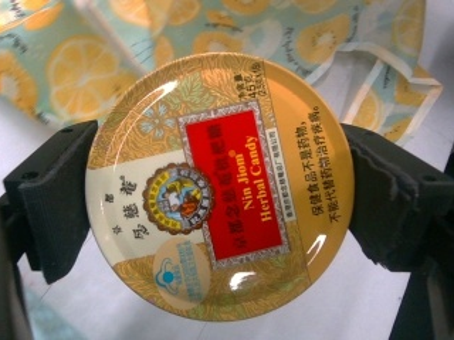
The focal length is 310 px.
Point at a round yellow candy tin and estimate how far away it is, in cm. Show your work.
Pixel: (220, 172)
Opposite edges: (87, 187), (352, 187)
Size in the image = 352 - 87 = 265 px
Actual size ~ 6.2 cm
Depth = focal length * actual size / size in the image = 310 * 6.2 / 265 = 7.3 cm
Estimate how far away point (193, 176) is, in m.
0.070
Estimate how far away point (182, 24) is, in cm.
27.0
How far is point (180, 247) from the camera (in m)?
0.070
